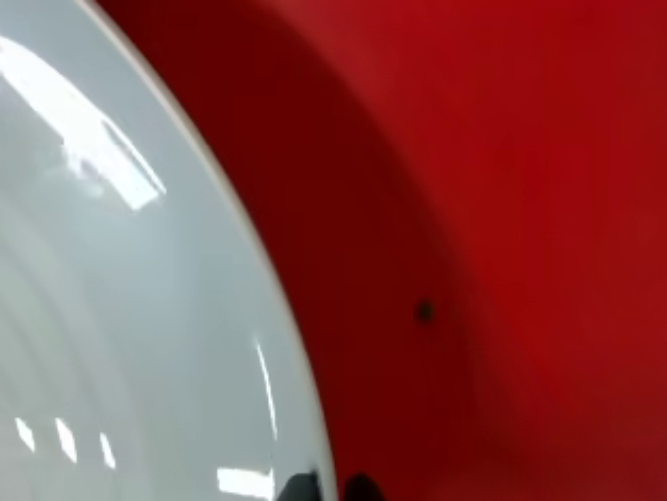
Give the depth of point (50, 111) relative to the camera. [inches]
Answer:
3.8 inches
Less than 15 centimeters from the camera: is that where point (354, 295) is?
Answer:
yes
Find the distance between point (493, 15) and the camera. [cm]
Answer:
8.8 centimeters
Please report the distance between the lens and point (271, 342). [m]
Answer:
0.096 meters
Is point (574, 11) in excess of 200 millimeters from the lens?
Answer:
no
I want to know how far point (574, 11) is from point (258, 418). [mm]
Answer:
69 millimeters
